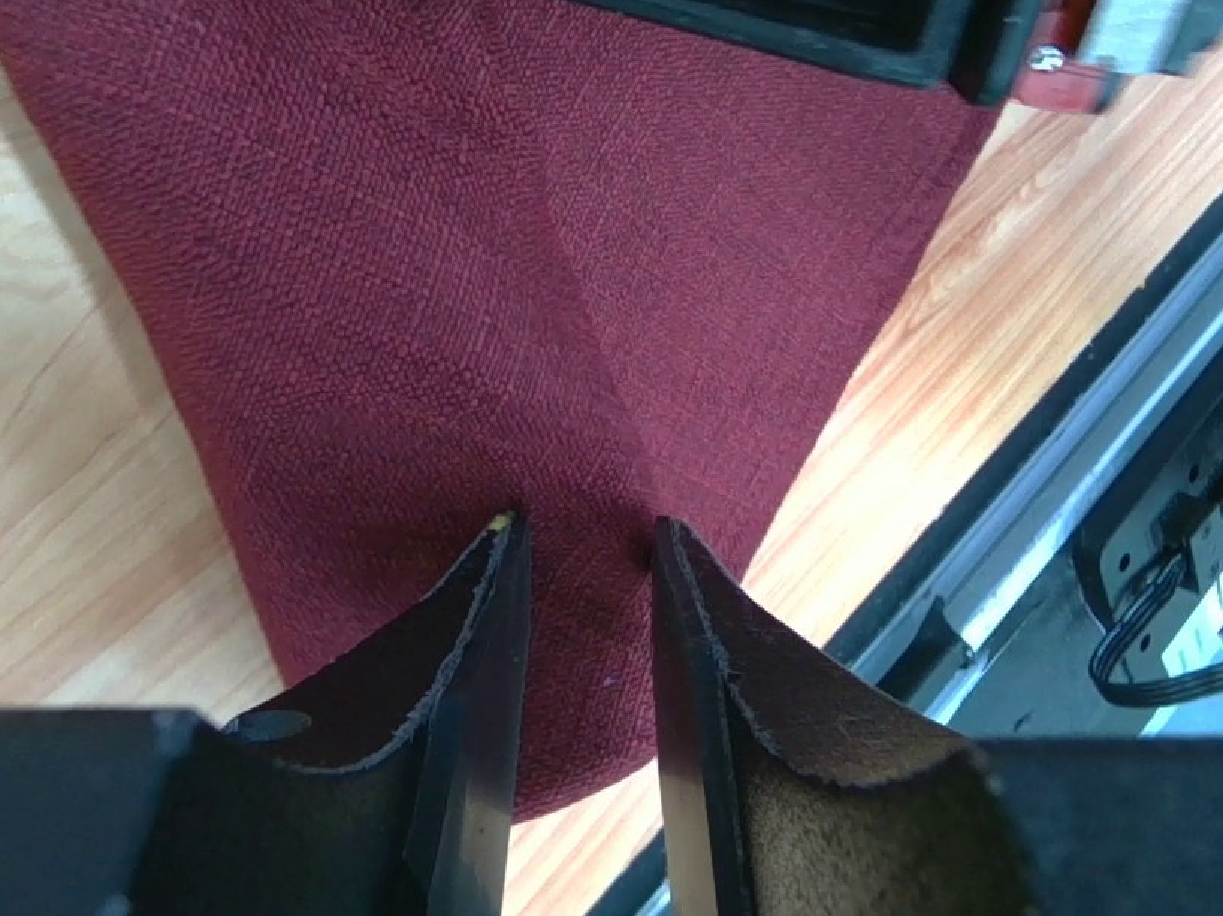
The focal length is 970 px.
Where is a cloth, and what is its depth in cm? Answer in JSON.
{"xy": [512, 229], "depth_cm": 15.2}
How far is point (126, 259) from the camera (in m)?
0.13
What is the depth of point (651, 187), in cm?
16.7
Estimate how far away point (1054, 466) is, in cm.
29.1
